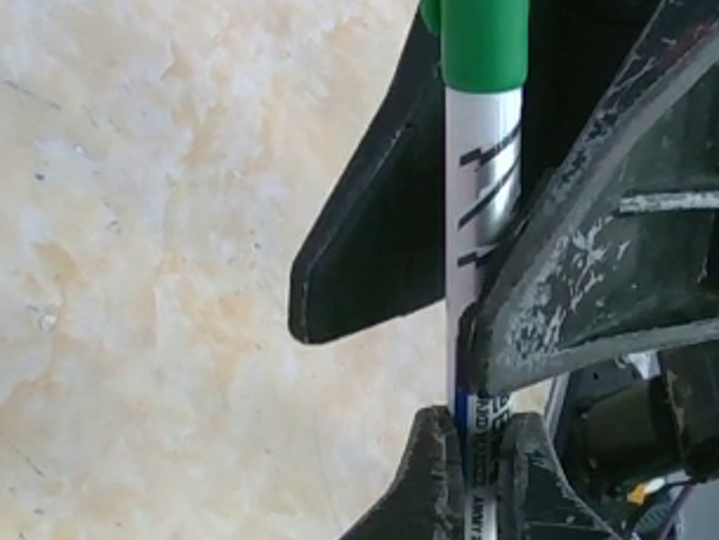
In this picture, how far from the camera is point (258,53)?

Point (258,53) sits about 53.1cm away.

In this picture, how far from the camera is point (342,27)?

Point (342,27) sits about 60.3cm away.

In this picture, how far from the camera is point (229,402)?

Point (229,402) sits about 41.7cm away.

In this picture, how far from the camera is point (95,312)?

Point (95,312) sits about 39.0cm away.

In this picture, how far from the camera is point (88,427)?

Point (88,427) sits about 36.5cm away.

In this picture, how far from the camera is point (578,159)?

Point (578,159) sits about 12.5cm away.

